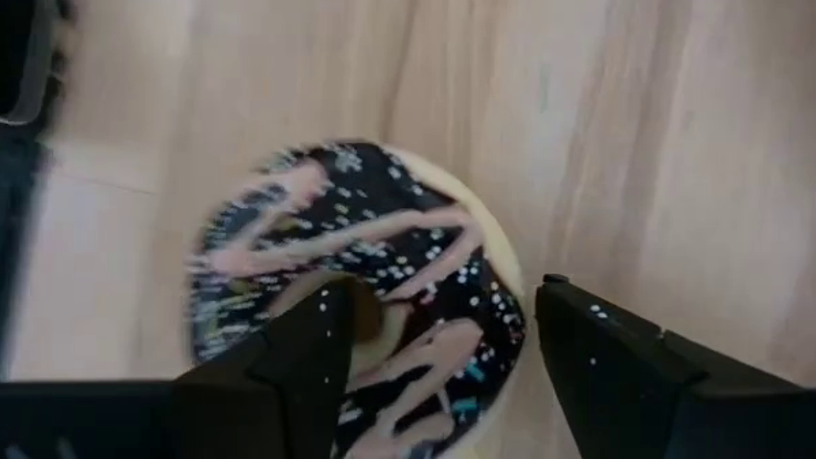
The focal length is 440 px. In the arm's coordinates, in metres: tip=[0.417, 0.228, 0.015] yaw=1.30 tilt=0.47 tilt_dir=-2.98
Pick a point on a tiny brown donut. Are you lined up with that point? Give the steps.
Tiny brown donut: at (335, 214)
Spot straight below the gripper: (445, 290)
Offset right in the picture ≈ -0.020 m
Offset up in the picture ≈ 0.017 m
Picture right, in the arm's axes = (cos(yaw), sin(yaw)) = (cos(1.30), sin(1.30)) = (0.267, 0.964)
Picture up, in the arm's axes = (-sin(yaw), cos(yaw)) = (-0.964, 0.267)
Move = offset right × picture right + offset up × picture up = -0.020 × (0.267, 0.964) + 0.017 × (-0.964, 0.267) = (-0.022, -0.015) m
Target = tip + move = (0.417, 0.228) + (-0.022, -0.015) = (0.395, 0.213) m
Length of the move = √((-0.022)² + (-0.015)²) = 0.027 m
Lined up (within 0.02 m)? 0.027 ≥ 0.02, so no
